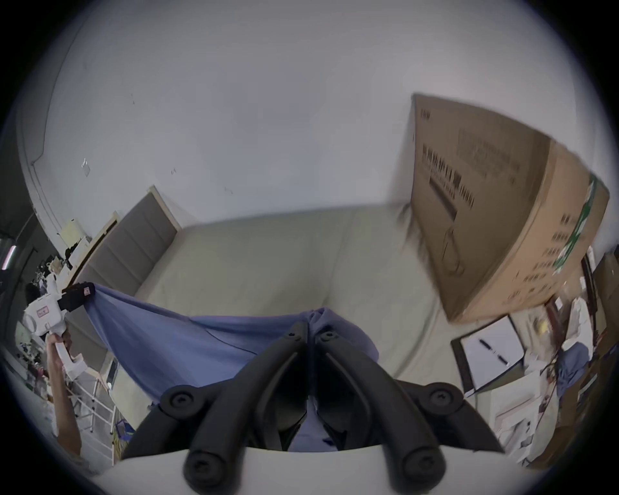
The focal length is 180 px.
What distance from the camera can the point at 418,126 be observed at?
20.49 inches

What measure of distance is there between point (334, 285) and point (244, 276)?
13.38 inches

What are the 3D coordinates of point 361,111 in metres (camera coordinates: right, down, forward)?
(0.200, -0.526, 0.561)

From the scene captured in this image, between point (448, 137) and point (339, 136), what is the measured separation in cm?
43.0

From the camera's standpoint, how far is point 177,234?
1085mm

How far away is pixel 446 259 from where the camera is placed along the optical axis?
17.47 inches

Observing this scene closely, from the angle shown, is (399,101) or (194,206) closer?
(399,101)

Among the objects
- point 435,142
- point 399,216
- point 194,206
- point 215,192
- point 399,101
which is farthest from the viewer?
point 194,206

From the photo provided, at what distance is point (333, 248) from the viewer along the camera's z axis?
68.0 cm

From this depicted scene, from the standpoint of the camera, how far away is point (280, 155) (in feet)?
2.453

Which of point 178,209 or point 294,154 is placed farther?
point 178,209

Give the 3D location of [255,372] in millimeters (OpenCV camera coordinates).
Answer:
(-21, 49, 60)

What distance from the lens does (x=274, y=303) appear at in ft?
1.832

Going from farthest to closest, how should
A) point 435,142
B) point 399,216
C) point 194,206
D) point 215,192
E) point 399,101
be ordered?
point 194,206
point 215,192
point 399,216
point 399,101
point 435,142

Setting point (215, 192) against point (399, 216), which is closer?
point (399, 216)

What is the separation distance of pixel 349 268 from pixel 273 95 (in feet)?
2.375

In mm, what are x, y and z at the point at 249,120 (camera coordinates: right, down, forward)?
(-257, -545, 636)

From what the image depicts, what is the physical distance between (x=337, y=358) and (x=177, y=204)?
1.343 metres

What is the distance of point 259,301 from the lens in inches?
22.60

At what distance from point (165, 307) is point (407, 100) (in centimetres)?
132.1

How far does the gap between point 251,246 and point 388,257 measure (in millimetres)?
564

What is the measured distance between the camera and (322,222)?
2.635 ft

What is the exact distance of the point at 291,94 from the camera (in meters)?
0.547
